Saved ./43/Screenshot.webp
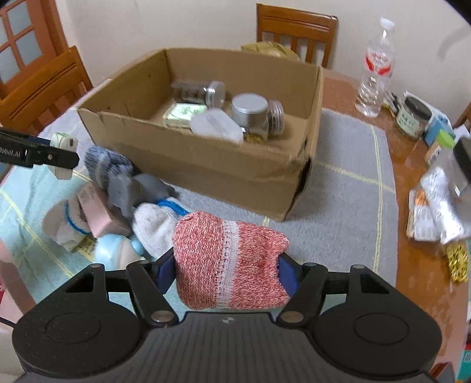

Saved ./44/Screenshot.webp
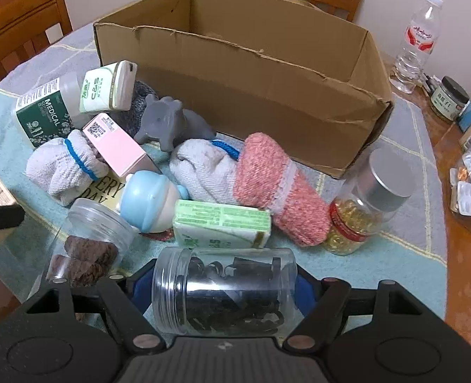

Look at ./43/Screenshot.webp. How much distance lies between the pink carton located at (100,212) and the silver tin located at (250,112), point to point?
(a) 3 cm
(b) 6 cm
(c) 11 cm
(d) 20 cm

(d) 20 cm

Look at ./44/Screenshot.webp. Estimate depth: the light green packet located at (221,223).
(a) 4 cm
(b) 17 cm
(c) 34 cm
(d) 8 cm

(b) 17 cm

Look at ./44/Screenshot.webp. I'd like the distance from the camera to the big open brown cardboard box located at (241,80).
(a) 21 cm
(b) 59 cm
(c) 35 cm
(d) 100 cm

(a) 21 cm

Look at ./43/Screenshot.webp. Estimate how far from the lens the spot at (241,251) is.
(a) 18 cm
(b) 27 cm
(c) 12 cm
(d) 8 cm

(c) 12 cm

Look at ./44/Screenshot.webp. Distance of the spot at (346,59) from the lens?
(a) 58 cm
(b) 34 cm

(b) 34 cm

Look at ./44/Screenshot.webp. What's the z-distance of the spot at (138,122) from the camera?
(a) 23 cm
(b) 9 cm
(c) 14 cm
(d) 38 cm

(a) 23 cm

